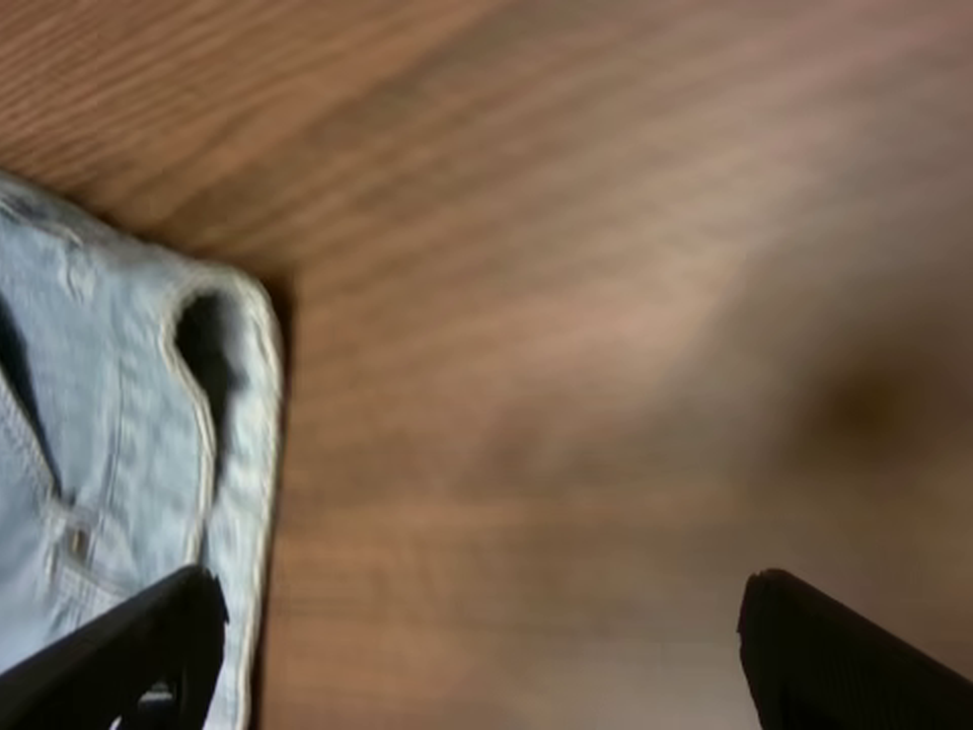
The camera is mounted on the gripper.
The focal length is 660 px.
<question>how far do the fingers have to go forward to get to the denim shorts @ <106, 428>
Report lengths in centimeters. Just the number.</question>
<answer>11.0</answer>
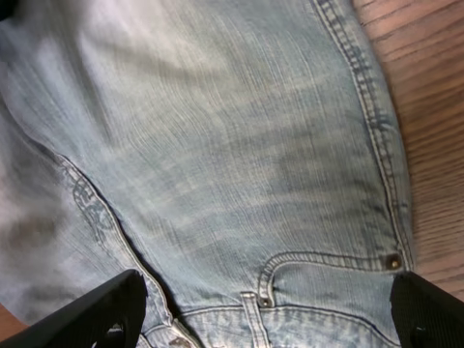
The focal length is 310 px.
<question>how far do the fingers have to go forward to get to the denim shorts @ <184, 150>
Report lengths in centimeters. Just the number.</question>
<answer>14.1</answer>
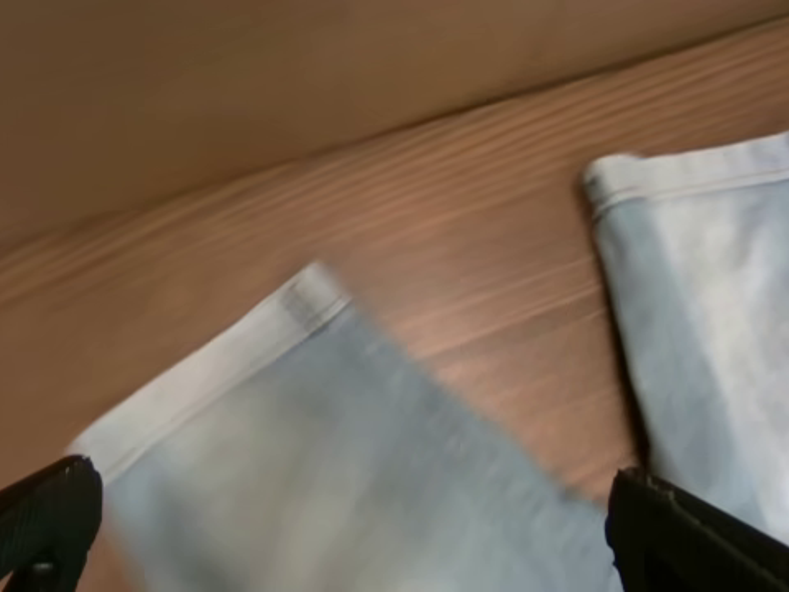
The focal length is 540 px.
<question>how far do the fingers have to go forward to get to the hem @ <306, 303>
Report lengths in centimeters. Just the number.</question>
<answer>25.0</answer>
